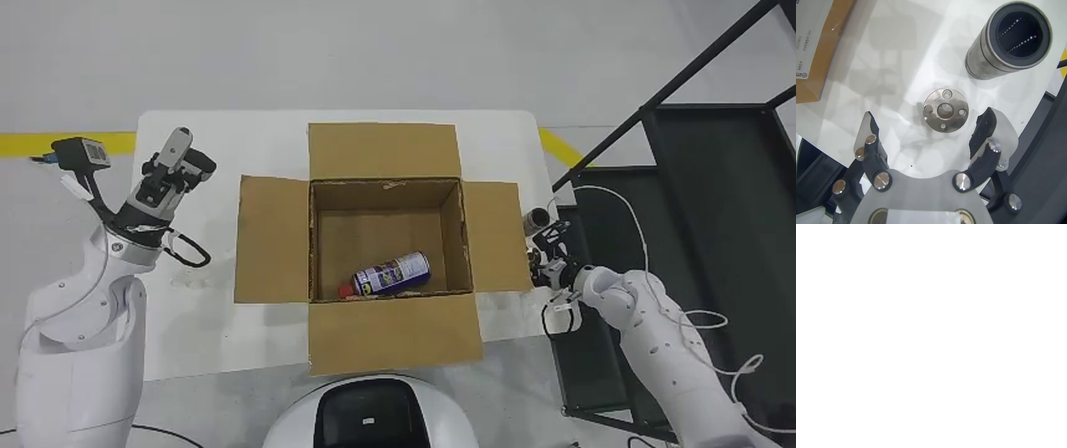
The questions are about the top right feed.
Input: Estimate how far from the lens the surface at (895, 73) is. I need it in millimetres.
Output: ~154 millimetres
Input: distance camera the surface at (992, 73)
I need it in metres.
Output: ~0.102 metres
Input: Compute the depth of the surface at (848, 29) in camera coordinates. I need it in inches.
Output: ~5.9 inches
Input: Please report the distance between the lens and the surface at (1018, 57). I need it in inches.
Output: ~3.0 inches
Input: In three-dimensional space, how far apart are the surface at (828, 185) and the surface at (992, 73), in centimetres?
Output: ~81.0 centimetres
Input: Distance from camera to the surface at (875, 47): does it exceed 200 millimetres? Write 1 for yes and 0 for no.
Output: 0
